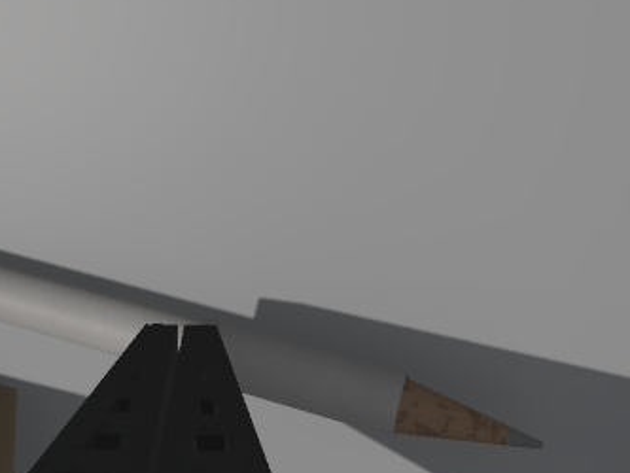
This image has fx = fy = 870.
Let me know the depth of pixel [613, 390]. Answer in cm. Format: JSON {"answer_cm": 11.3}
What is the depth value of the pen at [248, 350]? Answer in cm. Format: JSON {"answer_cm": 11.7}
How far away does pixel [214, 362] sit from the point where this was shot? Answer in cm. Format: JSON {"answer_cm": 10.4}
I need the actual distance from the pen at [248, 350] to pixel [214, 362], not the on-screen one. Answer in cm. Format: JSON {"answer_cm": 1.3}
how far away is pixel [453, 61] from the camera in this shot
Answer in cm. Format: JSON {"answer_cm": 10.8}
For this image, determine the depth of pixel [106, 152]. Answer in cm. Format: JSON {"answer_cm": 12.4}
